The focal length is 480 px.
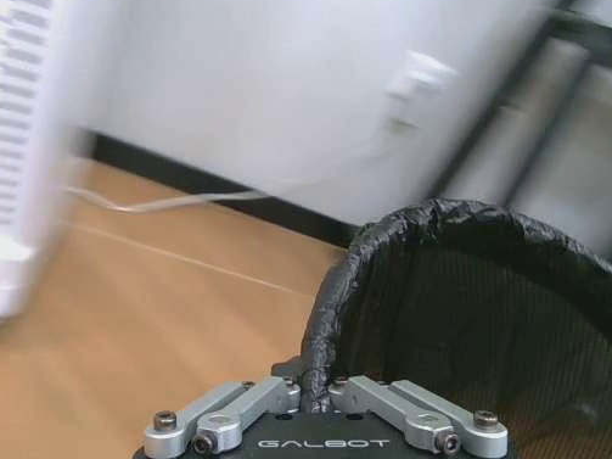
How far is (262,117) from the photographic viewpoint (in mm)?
924

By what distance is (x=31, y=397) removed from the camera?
0.48 meters

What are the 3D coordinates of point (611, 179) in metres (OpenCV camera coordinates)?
(0.691, -0.111, 1.123)

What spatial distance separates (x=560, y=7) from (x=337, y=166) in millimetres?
449

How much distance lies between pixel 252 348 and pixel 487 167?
665 millimetres

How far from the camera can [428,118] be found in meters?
0.98

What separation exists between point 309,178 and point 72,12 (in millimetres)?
678

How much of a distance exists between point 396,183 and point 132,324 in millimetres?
635

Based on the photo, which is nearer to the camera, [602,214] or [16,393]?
[16,393]

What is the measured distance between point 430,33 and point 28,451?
0.88 m

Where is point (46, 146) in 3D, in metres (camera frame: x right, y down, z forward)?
(-0.219, -0.070, 0.399)

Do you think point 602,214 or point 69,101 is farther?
point 602,214

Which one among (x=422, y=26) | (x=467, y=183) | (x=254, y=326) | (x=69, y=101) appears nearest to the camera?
(x=69, y=101)

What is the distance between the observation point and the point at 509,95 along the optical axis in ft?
2.72

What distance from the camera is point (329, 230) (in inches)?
42.17

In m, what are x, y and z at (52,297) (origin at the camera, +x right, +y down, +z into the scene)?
(-0.329, 0.089, 0.602)

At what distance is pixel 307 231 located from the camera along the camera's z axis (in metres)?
1.05

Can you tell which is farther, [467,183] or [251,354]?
[467,183]

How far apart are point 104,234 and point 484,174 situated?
78.6 centimetres

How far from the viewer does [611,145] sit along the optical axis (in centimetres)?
107.6

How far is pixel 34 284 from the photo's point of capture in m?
0.60

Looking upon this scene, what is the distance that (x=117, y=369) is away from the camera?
0.56 m

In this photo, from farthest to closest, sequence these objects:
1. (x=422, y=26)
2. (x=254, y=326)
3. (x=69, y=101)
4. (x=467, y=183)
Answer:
(x=467, y=183) > (x=422, y=26) > (x=254, y=326) > (x=69, y=101)
